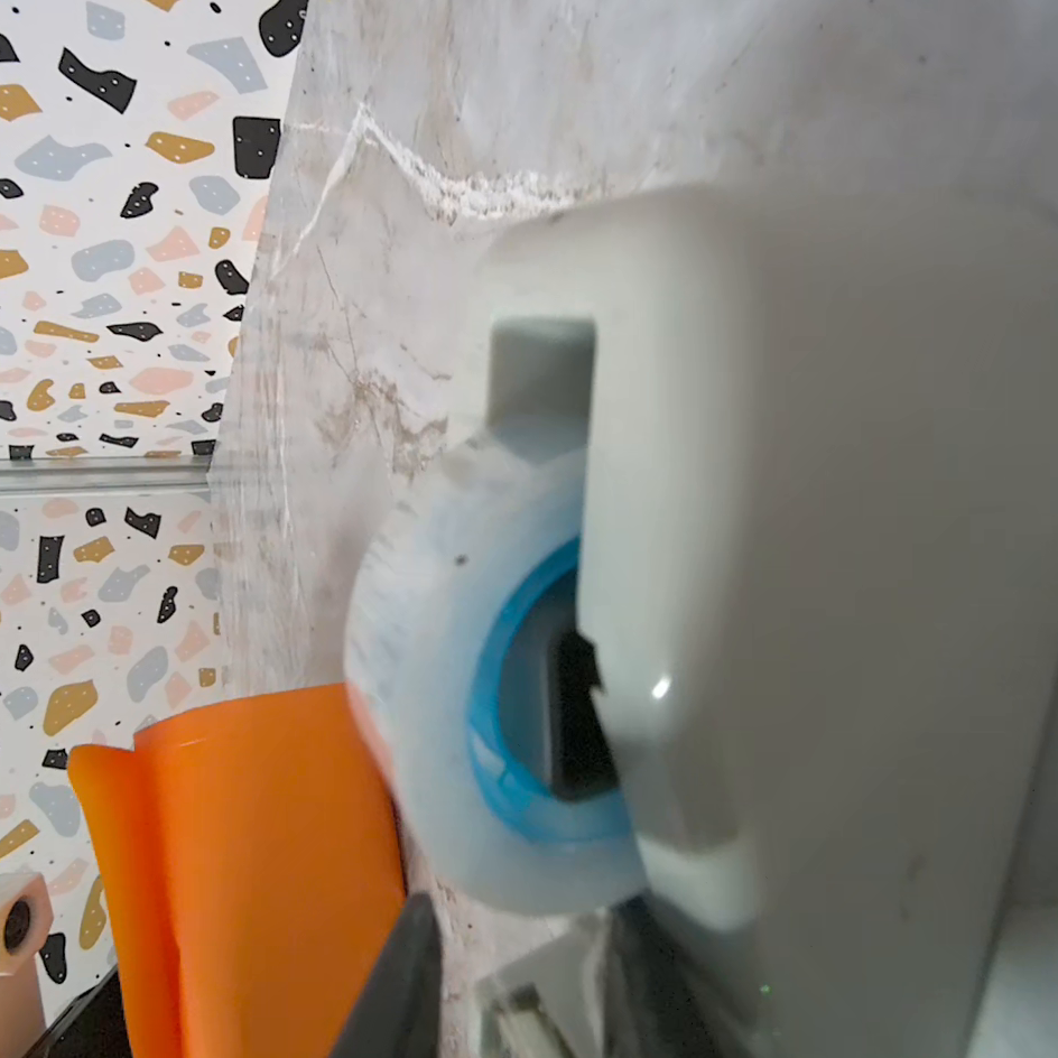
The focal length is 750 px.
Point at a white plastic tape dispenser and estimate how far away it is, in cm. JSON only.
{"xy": [714, 593], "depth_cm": 6.0}
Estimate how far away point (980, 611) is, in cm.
7.2
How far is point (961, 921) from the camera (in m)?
0.082
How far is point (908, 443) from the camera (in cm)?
6.4
